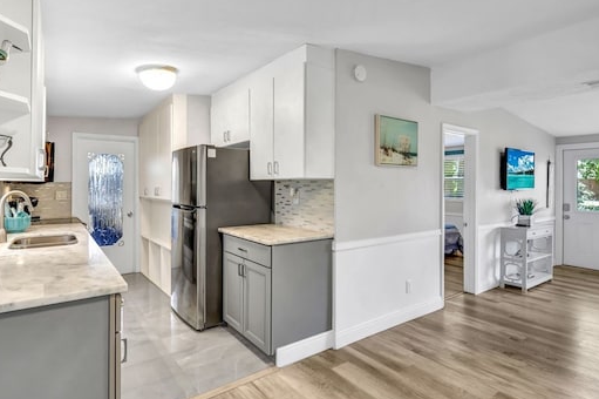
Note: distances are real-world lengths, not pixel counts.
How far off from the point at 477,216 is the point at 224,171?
2933 millimetres

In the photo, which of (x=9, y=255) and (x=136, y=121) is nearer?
(x=9, y=255)

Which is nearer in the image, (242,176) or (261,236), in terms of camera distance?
(261,236)

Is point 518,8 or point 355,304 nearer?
point 518,8

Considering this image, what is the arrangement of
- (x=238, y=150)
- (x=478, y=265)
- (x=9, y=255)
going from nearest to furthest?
(x=9, y=255), (x=238, y=150), (x=478, y=265)

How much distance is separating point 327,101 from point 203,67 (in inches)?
43.1

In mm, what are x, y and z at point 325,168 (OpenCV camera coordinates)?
(187, -237, 2682)

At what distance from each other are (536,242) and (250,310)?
445cm

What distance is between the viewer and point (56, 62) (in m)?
2.61

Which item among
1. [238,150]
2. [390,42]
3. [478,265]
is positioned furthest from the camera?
[478,265]

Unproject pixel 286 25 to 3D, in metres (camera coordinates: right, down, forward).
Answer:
(-0.09, -1.10, 2.20)

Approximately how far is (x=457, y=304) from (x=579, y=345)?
3.43 ft

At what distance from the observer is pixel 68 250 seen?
2.03 m

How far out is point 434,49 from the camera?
279 cm

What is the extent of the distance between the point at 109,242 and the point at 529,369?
190 inches

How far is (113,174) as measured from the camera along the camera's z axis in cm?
484

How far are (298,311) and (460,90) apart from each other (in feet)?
7.48

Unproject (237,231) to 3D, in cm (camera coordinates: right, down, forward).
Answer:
(-52, 26, 290)

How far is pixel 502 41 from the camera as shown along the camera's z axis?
104 inches

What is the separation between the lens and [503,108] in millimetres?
4576

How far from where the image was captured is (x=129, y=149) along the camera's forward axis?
4.94 meters

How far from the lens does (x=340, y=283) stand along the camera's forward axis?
2795 mm

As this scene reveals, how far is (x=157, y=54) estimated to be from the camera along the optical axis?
2559 mm
